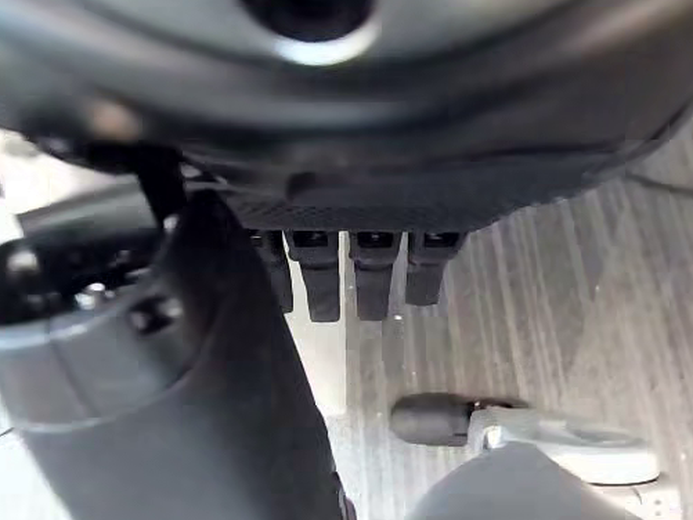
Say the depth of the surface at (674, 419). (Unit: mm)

Looks like 547mm.

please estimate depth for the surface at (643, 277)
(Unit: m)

The camera is 0.607m from the surface at (643, 277).

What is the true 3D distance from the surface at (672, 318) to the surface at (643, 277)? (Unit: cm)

Roughly 6.9cm.

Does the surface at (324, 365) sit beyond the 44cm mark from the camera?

yes

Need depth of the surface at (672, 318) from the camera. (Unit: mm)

About 586mm from the camera.

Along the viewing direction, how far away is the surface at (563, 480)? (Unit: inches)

Maybe 5.5in.

